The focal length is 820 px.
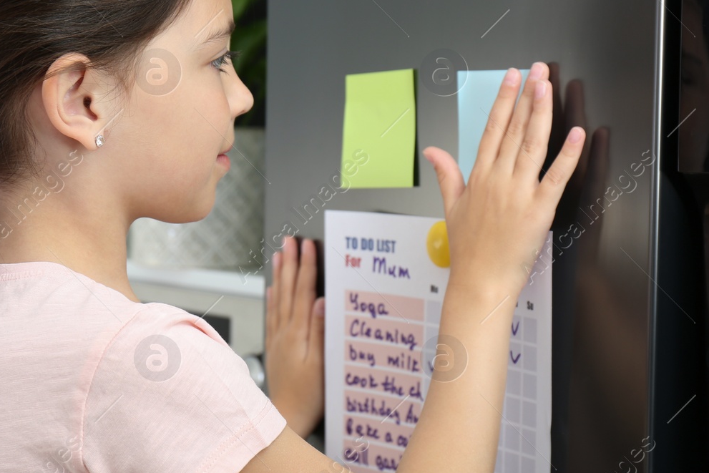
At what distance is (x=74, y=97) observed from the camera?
0.59 meters

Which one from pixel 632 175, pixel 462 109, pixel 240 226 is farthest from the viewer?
pixel 240 226

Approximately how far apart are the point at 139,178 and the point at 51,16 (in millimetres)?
135

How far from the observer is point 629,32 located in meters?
0.55

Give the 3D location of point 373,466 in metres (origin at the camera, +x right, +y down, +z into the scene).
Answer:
(0.02, 0.21, 0.77)

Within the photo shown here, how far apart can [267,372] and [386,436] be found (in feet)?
0.61

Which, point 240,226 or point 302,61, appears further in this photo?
point 240,226

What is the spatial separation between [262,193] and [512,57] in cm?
69

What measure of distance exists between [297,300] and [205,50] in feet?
0.97

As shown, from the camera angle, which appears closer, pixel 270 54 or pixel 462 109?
pixel 462 109

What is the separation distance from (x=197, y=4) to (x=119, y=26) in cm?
7

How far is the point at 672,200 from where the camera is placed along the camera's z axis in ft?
1.85

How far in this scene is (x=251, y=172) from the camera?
122 cm

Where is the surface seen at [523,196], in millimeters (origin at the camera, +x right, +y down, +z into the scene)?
(120, -29, 592)

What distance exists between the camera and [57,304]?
552mm

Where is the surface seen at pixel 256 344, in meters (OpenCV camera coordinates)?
(-0.15, 0.16, 1.21)

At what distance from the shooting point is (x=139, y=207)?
0.65m

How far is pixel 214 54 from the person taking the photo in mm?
636

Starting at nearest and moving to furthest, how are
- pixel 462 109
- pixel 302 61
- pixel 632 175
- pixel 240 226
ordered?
pixel 632 175, pixel 462 109, pixel 302 61, pixel 240 226

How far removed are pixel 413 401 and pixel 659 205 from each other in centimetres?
28

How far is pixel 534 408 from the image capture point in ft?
2.08
